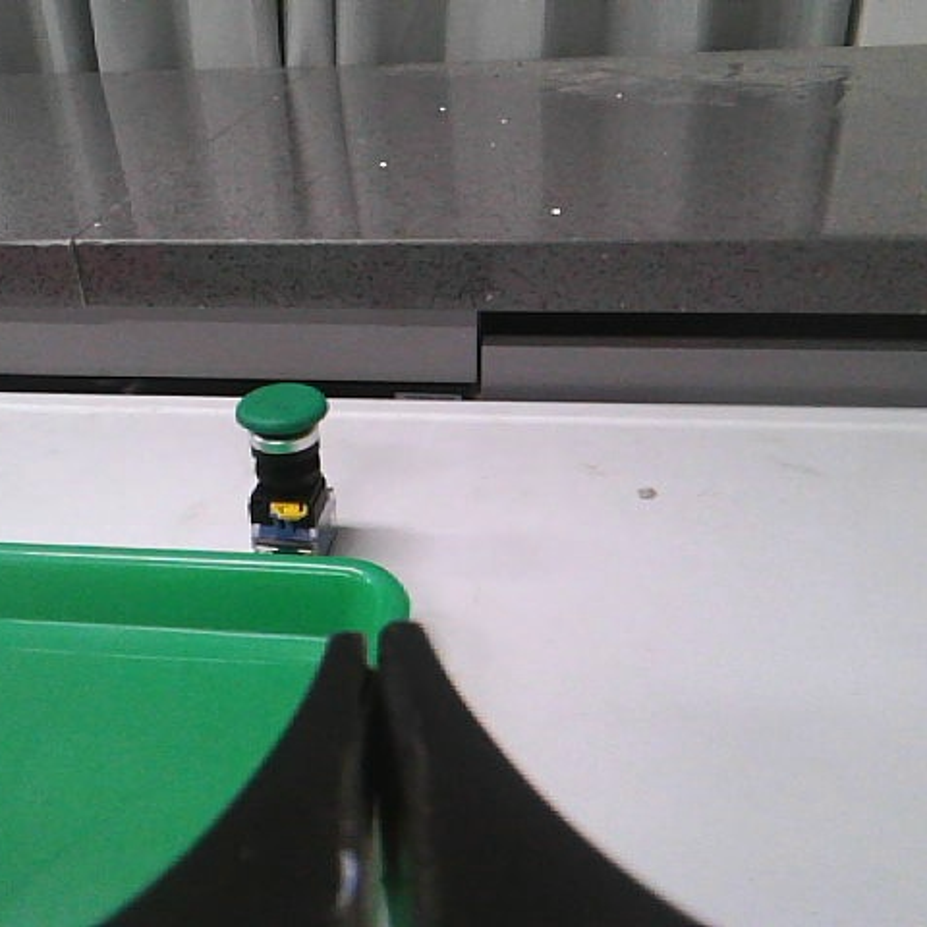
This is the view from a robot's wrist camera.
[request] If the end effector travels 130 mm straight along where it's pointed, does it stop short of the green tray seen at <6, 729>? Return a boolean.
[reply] True
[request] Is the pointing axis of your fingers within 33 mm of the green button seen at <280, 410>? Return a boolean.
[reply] False
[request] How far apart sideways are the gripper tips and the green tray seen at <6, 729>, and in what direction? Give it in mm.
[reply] Left by 134 mm.
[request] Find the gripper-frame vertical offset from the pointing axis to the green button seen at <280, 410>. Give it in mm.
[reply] Down by 53 mm.
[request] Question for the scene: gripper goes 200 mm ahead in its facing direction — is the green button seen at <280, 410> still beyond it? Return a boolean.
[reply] True
